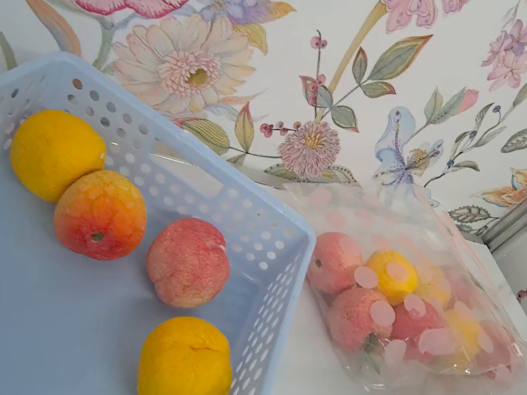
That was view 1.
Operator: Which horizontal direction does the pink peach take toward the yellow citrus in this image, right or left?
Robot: left
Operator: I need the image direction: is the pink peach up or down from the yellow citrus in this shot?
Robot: down
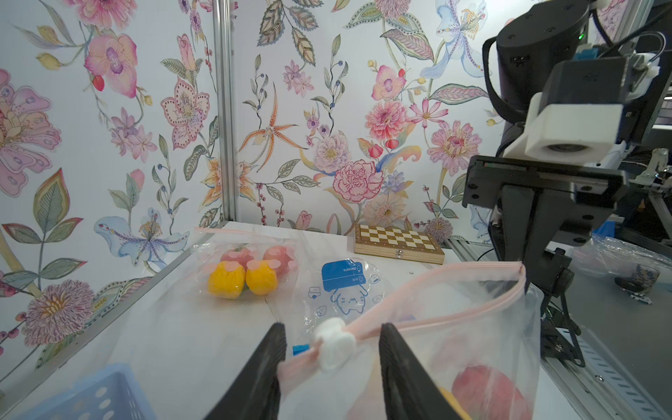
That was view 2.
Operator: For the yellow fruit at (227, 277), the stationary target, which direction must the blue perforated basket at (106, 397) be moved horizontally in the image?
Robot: right
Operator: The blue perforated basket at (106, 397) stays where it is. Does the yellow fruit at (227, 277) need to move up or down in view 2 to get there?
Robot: down
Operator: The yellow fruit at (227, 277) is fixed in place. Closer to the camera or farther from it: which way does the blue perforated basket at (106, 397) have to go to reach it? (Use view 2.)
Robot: farther
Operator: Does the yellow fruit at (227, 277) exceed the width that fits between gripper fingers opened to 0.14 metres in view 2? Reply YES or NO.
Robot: NO.
